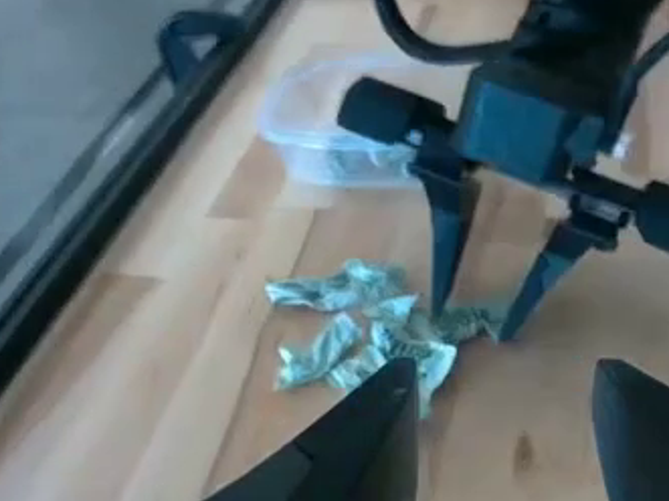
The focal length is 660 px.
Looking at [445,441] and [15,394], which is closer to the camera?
[445,441]

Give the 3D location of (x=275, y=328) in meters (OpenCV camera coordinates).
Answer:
(-0.030, 0.043, 0.366)

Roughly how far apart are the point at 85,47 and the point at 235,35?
7.571 ft

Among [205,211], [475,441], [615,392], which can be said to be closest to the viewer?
[615,392]

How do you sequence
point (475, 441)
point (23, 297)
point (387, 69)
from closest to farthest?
point (475, 441) → point (23, 297) → point (387, 69)

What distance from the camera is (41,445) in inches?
13.69

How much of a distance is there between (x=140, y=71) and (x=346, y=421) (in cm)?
256.8

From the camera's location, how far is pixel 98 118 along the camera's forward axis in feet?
7.552

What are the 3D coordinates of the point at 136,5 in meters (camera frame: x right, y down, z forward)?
(-0.778, -0.989, 2.842)

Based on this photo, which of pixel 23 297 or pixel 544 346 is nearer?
pixel 544 346

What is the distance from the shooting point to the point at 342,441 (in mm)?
75

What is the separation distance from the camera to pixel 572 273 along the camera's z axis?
13.56 inches

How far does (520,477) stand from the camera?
274 mm

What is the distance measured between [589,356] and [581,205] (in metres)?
0.079

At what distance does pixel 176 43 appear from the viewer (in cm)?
58.6

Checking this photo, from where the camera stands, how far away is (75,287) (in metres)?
0.422

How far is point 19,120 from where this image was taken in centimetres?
236.5

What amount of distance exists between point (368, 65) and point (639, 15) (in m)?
0.253

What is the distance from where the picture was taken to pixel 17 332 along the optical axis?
38.6 centimetres

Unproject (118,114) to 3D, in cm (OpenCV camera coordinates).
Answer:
(-68.6, -44.2, 229.4)

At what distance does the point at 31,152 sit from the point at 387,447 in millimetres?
2358

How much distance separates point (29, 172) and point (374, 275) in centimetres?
201.7

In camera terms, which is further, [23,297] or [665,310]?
[23,297]
